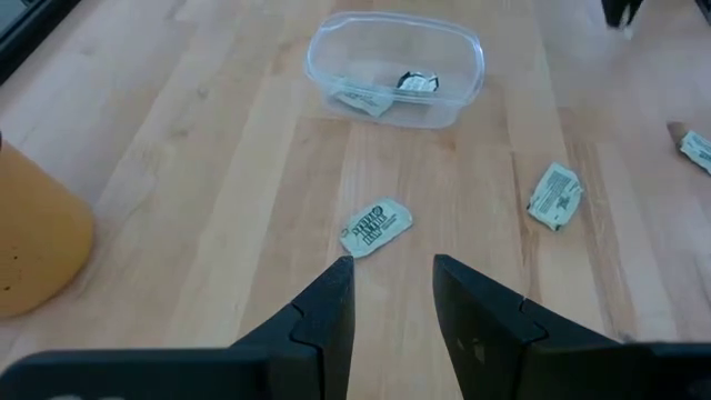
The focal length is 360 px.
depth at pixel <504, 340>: 2.5 inches
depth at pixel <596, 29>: 15.2 inches
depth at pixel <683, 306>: 9.2 inches
